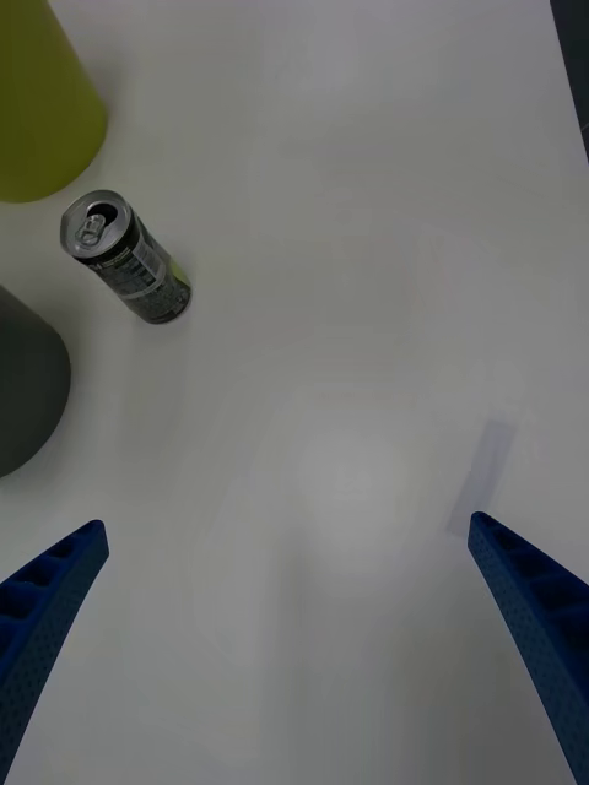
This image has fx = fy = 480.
**Question:** Give me the width of the can, please. (in cm) Return JSON.
**Answer:** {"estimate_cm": 5}

**Question:** How far does the can extend at its longest (cm)? Return JSON.
**Answer:** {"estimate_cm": 11}

**Question:** Find the distance between the can and the camera. (in cm) Return JSON.
**Answer:** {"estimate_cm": 31}

